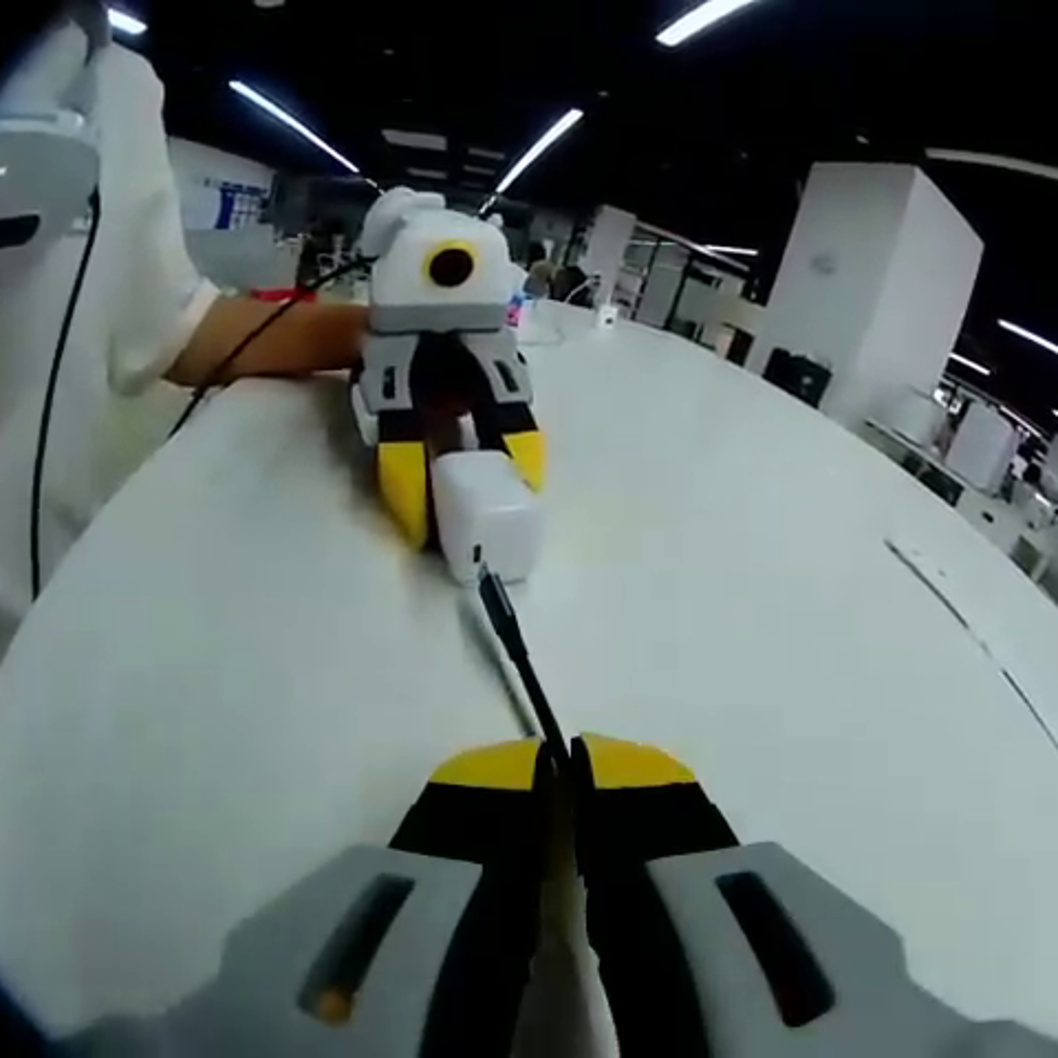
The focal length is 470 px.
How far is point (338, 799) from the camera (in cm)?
9.4
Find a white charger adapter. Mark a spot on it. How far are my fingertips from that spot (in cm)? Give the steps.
Where the fingertips would meet: pixel (598, 727), depth ~ 12.8 cm
White charger adapter: pixel (483, 505), depth ~ 16.6 cm
Ahead = object depth - fingertip depth = 16.6 - 12.8 = 3.8 cm
Right of the fingertips ~ -3.8 cm
Down from the fingertips ~ -6.6 cm
Straight-line distance = sqrt(ahead**2 + right**2 + down**2) = sqrt(3.8**2 + (-3.8)**2 + (-6.6)**2) = 8.5 cm
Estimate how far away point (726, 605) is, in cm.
21.4
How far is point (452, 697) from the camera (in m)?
0.133
